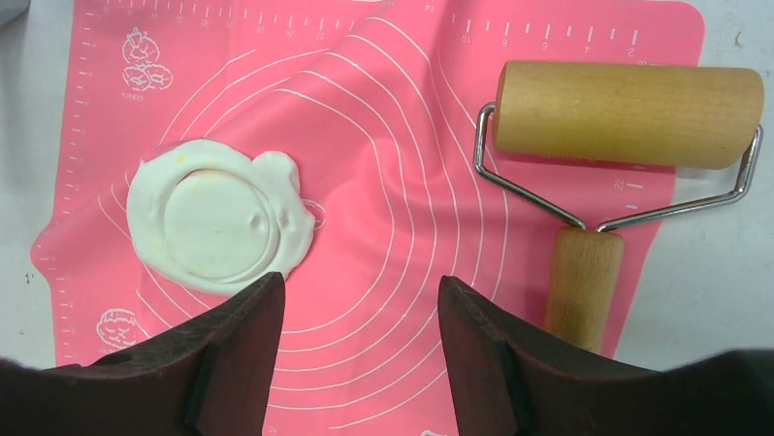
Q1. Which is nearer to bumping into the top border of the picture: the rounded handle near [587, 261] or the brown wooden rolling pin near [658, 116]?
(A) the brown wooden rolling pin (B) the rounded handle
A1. (A) the brown wooden rolling pin

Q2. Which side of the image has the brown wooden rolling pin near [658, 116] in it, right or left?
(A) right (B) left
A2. (A) right

